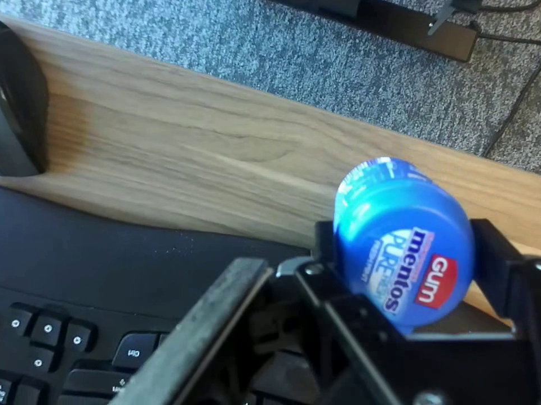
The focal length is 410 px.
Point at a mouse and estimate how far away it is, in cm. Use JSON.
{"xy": [10, 93], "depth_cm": 25.2}
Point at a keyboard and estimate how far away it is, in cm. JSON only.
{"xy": [91, 282], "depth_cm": 27.4}
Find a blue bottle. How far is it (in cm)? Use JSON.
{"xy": [403, 232], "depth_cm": 14.4}
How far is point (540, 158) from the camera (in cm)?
101.7
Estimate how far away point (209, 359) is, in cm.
8.5
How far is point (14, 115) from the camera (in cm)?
25.4
